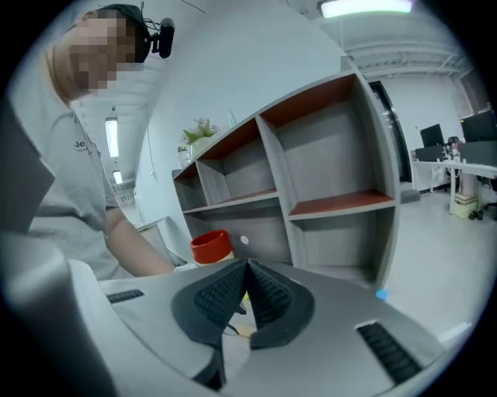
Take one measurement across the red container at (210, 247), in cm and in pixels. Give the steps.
Real size: about 16.8 cm
Edges: (192, 253), (229, 241)
Size in the image = sqrt((229 - 192)^2 + (253 - 241)^2) = 39 px
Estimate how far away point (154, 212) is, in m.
1.761
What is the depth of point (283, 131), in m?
0.354
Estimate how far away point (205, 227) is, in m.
0.753
